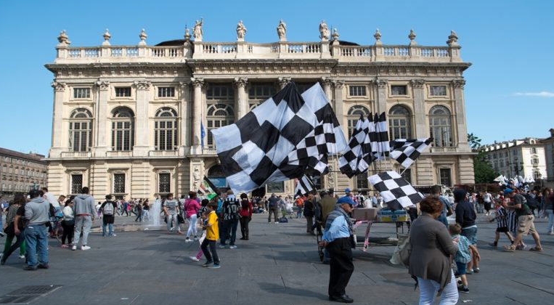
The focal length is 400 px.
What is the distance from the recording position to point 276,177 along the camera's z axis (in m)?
10.3

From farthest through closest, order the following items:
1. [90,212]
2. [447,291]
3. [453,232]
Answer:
[90,212], [453,232], [447,291]

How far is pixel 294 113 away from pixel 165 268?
511 centimetres

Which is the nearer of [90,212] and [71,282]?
[71,282]

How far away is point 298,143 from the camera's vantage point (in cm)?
1070

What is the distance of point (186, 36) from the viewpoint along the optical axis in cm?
4123

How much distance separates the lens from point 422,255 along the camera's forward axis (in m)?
4.82

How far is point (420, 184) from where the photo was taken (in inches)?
1553

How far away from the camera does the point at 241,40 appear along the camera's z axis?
4013 cm

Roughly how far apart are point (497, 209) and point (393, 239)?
3.86 meters

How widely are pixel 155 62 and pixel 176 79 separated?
8.82 feet

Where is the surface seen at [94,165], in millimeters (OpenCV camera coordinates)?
(-17577, 1290, 38425)

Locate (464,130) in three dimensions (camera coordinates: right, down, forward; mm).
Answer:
(19217, -2272, 40786)

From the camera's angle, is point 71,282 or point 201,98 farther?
point 201,98

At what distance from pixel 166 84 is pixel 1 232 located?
24178 mm

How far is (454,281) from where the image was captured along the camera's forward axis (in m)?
4.89

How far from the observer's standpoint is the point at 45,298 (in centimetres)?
669

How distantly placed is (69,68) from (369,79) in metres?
29.9

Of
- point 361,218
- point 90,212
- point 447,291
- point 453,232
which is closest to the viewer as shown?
point 447,291

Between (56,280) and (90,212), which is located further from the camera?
(90,212)

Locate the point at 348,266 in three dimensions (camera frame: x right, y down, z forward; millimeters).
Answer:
(1191, 1894, 6596)

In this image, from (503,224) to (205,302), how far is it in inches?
376

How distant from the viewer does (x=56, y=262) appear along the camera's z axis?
10.4 meters
